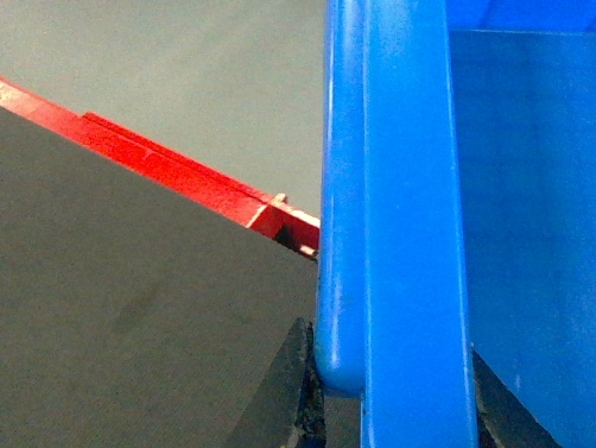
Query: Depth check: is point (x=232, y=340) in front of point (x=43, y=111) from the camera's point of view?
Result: yes
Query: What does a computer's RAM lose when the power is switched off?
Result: The data stored in it
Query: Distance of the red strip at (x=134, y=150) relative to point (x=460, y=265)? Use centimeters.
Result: approximately 44.6 cm
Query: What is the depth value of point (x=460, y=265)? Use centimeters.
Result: approximately 6.9 cm
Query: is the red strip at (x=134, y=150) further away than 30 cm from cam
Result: yes
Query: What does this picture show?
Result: It shows a close-up of a shiny blue object above dark gripper parts, with a red strip crossing a grey background.
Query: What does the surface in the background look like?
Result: A plain, dull grey surface
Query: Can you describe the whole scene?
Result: A large, glossy blue object fills much of the right side of the view, close to the camera. Behind it, a red strip runs diagonally across a plain grey area, with a darker grey below it. Dark, angular parts that look like a gripper's fingers show at the bottom edge.
